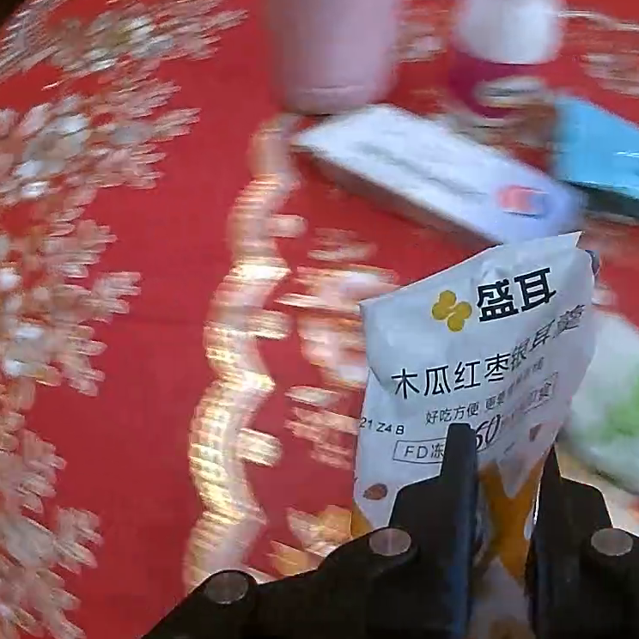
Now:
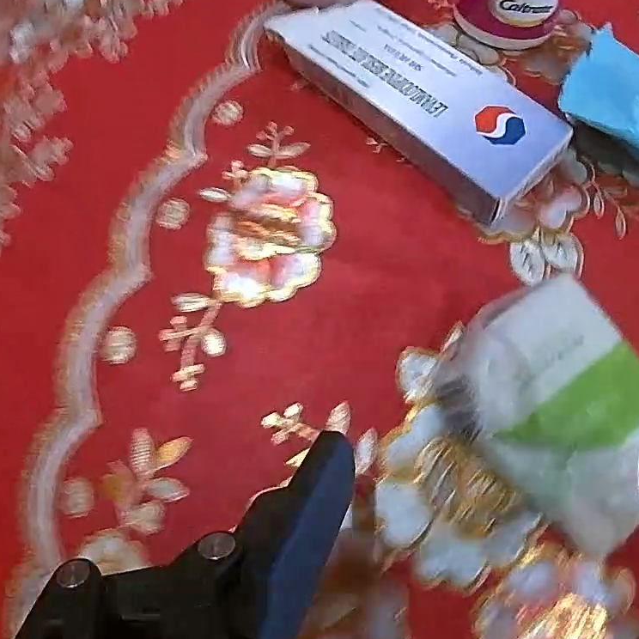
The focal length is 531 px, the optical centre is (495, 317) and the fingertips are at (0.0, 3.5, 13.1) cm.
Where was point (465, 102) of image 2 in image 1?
[496, 187]
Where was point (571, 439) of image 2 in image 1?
out of view
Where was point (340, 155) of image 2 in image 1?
[399, 249]
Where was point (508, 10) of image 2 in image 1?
[494, 96]
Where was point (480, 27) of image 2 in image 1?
[469, 111]
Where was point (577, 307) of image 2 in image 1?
[623, 335]
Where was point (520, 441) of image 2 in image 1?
[604, 441]
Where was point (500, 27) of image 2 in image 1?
[488, 110]
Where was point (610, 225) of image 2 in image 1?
[617, 261]
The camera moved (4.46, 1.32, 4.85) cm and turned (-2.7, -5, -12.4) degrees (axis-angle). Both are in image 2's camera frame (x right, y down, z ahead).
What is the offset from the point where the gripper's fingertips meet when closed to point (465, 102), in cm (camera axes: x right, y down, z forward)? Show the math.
In image 1: (496, 187)
Lens distortion: significant, but it mostly cancels in the depth
Without the rotation = (496, 187) rotated by (2.7, 5, 12.4) degrees = (574, 168)
Disparity in x = 574 - 465 = 109 px
Pixels from centre = 574 - 495 = 79 px
Depth = (focal length · move right - pixels from centre · move ahead) / disparity = (531 · 4.46 - 79 · 4.85) / 109 = (2368.26 - 383.15) / 109 = 1985.11 / 109 = 18.2 cm
Right of the camera ≈ -1.1 cm
Down from the camera ≈ -7.9 cm
From the fingertips = (right, down, depth) - fingertips = (-1.1, -7.9, 18.2) - (0.0, 3.5, 13.1) = (-1.1, -11.4, 5.1) cm
Between the fingers? no
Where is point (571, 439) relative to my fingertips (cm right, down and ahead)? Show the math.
In image 1: out of view, so can't triangulate
Depth ≈ 15.1 cm
Right of the camera = (x - centre x) · depth / focal length = (571 - 495) · 15.1 / 531 = 2.2 cm
Down from the camera = (y - centre y) · depth / focal length = (439 - 317) · 15.1 / 531 = 3.5 cm
From the fingertips = (right, down, depth) - fingertips = (2.2, 3.5, 15.1) - (0.0, 3.5, 13.1) = (2.2, 0.0, 2.0) cm
Between the fingers? no
